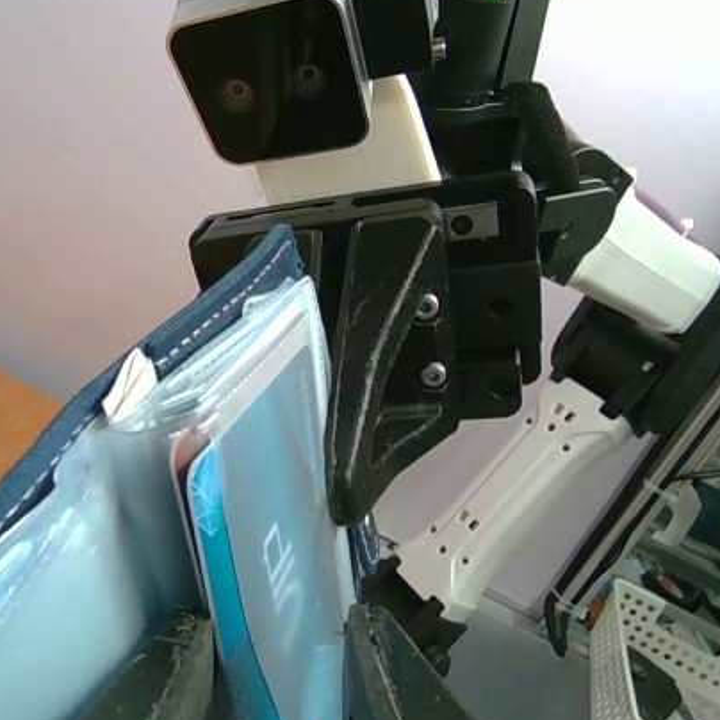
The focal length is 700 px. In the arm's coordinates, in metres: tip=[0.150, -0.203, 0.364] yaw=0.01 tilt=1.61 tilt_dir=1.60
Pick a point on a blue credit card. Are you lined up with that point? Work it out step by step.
Blue credit card: pixel (270, 544)
Where the gripper would land if lowered vertically: (260, 677)
Gap right in the image ≈ -0.003 m
Gap up in the image ≈ 0.018 m
Image right, in the arm's axes = (cos(yaw), sin(yaw)) = (cos(0.01), sin(0.01)) = (1.000, 0.010)
Image up, in the arm's axes = (-sin(yaw), cos(yaw)) = (-0.010, 1.000)
Move = gap right * image right + gap up * image up = -0.003 * (1.000, 0.010) + 0.018 * (-0.010, 1.000) = (-0.003, 0.018) m
Target = tip + move = (0.150, -0.203) + (-0.003, 0.018) = (0.147, -0.185) m
Length of the move = sqrt((-0.003)^2 + 0.018^2) = 0.018 m
Lined up (within 0.02 m)? 0.018 < 0.02, so yes
